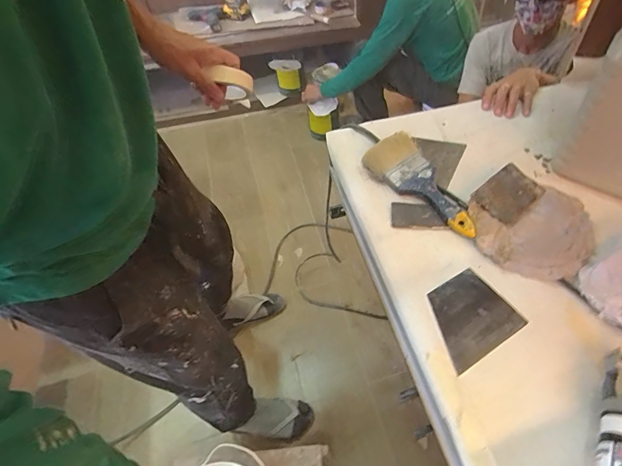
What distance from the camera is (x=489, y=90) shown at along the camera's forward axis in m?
0.66

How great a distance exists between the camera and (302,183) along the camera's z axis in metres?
1.59

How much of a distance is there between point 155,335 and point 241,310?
0.76 metres

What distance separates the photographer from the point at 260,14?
1622 mm

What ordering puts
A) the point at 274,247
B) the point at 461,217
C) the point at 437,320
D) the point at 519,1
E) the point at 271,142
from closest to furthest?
the point at 437,320
the point at 461,217
the point at 519,1
the point at 274,247
the point at 271,142

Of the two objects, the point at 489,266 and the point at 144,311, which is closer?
the point at 489,266

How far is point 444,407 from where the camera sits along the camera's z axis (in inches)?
15.41

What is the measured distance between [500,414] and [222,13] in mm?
1746

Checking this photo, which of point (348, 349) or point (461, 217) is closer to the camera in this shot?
point (461, 217)

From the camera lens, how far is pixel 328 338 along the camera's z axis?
1250 millimetres

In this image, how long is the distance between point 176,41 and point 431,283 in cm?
46.5

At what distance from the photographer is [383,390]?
1.10m

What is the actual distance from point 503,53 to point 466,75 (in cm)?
11.8

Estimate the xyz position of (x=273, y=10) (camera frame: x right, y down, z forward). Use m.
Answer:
(-0.152, -0.950, 1.625)

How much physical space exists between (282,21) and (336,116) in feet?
1.53

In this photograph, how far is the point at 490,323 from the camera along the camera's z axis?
434mm

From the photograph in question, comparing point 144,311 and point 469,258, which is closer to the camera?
point 469,258

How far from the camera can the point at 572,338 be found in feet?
1.30

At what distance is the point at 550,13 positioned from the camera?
2.476 feet

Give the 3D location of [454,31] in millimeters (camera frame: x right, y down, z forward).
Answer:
(462, -648, 1152)

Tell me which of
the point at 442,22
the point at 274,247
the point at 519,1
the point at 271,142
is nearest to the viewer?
the point at 519,1

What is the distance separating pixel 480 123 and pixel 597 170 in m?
0.21

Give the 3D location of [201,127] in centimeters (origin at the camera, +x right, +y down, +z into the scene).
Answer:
(-49.2, -48.8, 181.4)
